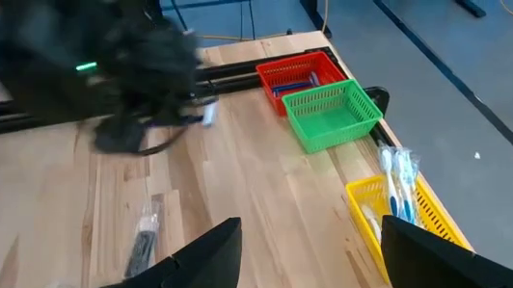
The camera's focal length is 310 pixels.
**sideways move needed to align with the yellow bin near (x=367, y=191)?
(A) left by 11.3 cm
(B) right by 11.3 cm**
B

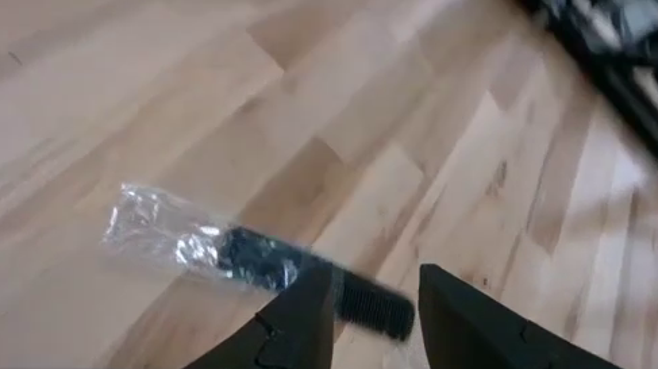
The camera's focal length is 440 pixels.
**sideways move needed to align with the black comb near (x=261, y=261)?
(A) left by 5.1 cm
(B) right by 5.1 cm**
A

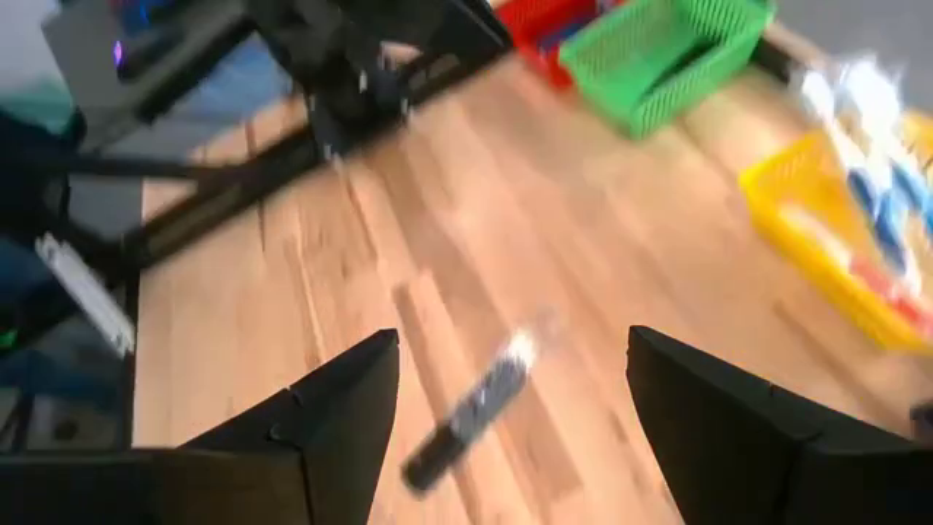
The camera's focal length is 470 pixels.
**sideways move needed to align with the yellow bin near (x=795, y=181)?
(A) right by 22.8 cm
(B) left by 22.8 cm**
A

